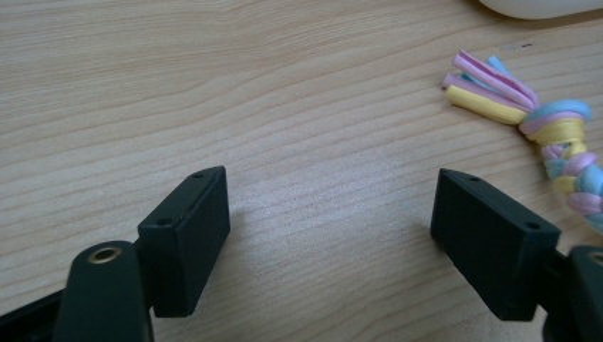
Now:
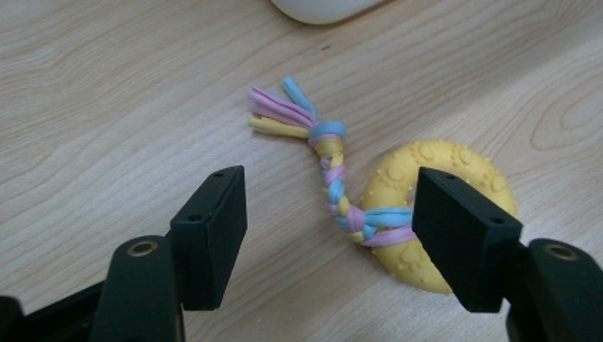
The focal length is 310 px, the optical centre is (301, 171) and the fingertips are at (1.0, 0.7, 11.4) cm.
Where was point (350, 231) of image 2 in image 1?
out of view
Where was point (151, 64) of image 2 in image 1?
[328, 26]
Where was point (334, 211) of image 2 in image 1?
[597, 204]
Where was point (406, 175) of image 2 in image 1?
out of view
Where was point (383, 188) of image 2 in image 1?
out of view
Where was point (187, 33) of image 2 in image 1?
[368, 8]
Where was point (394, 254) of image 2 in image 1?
out of view
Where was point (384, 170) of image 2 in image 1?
out of view
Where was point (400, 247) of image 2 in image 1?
out of view
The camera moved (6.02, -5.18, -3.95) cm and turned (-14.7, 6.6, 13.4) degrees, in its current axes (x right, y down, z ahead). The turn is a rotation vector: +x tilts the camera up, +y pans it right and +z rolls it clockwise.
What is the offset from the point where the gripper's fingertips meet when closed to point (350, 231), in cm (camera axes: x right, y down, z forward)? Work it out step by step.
Same point in image 1: out of view, so can't triangulate
Depth ≈ 13.6 cm
Right of the camera = (x - centre x) · depth / focal length = (350 - 301) · 13.6 / 310 = 2.1 cm
Down from the camera = (y - centre y) · depth / focal length = (231 - 171) · 13.6 / 310 = 2.6 cm
From the fingertips = (right, down, depth) - fingertips = (2.1, 2.6, 13.6) - (1.0, 0.7, 11.4) = (1.1, 1.9, 2.2) cm
Between the fingers? no
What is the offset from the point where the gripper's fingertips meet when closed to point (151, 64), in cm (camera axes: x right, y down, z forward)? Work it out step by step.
Same point in image 1: (328, 26)
Lens distortion: small
With the camera's turn undone = (328, 26) rotated by (14.7, -6.6, -13.4) degrees = (243, -85)
Shift in y = -85 - 64 = -149 px
Pixels from centre = -85 - 171 = -256 px
Depth = (focal length · move down - pixels from centre · move ahead) / shift = (310 · (-5.18) - (-256) · (-3.95)) / (-149) = (-1605.8 - 1011.2) / (-149) = -2617 / (-149) = 17.6 cm
Right of the camera = (x - centre x) · depth / focal length = (151 - 301) · 17.6 / 310 = -8.5 cm
Down from the camera = (y - centre y) · depth / focal length = (64 - 171) · 17.6 / 310 = -6.1 cm
From the fingertips = (right, down, depth) - fingertips = (-8.5, -6.1, 17.6) - (1.0, 0.7, 11.4) = (-9.5, -6.8, 6.2) cm
Between the fingers? no
